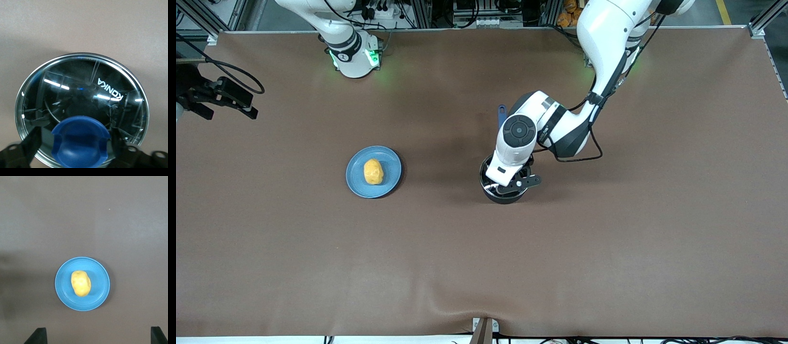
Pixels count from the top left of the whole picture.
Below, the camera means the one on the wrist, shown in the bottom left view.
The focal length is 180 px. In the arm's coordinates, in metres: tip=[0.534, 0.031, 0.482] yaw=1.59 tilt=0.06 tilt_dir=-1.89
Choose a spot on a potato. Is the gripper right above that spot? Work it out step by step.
Potato: at (81, 283)
Going straight down, the gripper lands at: (113, 269)
Error right in the image ≈ -0.109 m
Error up in the image ≈ -0.043 m
Image right, in the arm's axes = (cos(yaw), sin(yaw)) = (cos(1.59), sin(1.59)) = (-0.019, 1.000)
Image up, in the arm's axes = (-sin(yaw), cos(yaw)) = (-1.000, -0.019)
Move = error right × image right + error up × image up = -0.109 × (-0.019, 1.000) + (-0.043) × (-1.000, -0.019) = (0.045, -0.108) m
New position = tip + move = (0.534, 0.031) + (0.045, -0.108) = (0.579, -0.077) m
Length of the move = √(0.045² + (-0.108)²) = 0.117 m
Lined up (within 0.02 m)? 0.117 ≥ 0.02, so no
